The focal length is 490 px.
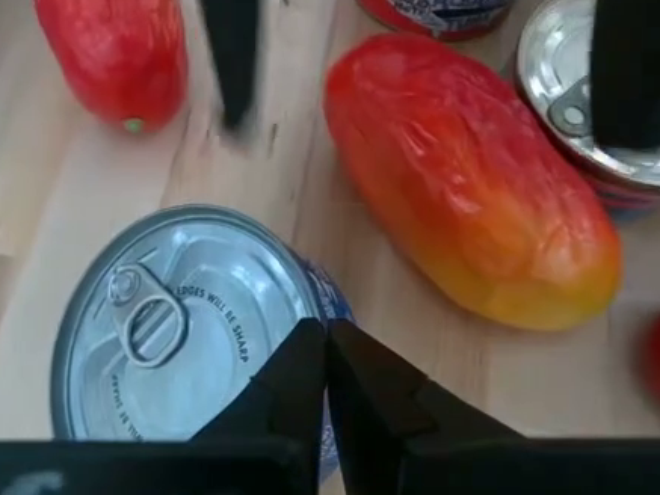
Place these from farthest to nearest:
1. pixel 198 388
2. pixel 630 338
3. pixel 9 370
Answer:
pixel 630 338 > pixel 9 370 > pixel 198 388

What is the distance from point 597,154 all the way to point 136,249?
0.146 meters

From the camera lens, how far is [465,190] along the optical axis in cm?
14.6

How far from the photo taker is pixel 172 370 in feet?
0.390

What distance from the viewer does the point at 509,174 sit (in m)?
0.149

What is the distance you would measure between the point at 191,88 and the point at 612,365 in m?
0.198

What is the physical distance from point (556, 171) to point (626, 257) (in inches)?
2.86

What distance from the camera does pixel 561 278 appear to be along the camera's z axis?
0.146 meters

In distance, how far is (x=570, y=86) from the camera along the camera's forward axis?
0.174m

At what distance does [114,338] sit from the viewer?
123mm

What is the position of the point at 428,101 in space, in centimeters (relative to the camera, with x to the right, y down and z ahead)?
(3.0, -4.5, 15.7)

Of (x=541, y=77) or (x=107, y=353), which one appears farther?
(x=541, y=77)

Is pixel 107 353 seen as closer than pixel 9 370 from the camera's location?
Yes

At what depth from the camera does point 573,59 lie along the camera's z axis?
0.585ft

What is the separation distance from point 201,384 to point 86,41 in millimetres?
121

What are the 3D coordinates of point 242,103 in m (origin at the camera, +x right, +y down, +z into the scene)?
(-0.012, -0.019, 0.064)

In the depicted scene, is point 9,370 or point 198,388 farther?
point 9,370

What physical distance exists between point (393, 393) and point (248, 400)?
0.021 meters

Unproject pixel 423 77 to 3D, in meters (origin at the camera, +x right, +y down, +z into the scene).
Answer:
(0.029, -0.054, 0.159)

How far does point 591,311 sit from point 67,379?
154 mm

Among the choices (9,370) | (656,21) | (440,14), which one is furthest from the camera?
(440,14)

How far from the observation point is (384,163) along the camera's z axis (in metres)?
0.158

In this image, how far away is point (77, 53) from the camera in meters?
0.158
